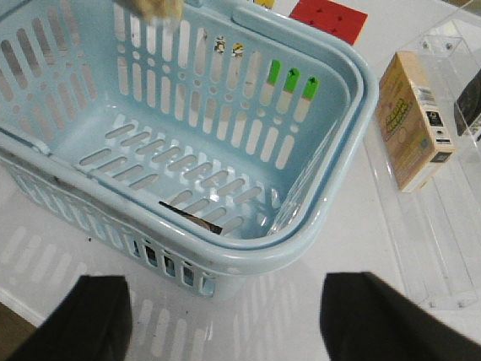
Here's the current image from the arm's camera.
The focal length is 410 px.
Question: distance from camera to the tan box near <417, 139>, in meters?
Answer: 0.467

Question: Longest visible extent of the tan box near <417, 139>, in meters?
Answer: 0.157

